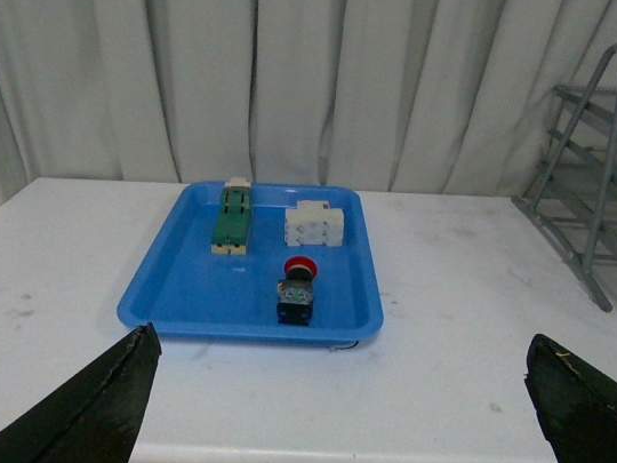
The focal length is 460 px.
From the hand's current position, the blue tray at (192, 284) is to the left.
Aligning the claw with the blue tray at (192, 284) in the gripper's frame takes 5.0 inches to the left and 9.7 inches down.
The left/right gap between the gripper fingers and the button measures 0.2 inches to the left.
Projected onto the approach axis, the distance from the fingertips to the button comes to 12.1 inches.
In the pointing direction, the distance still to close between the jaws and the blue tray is 13.9 inches.
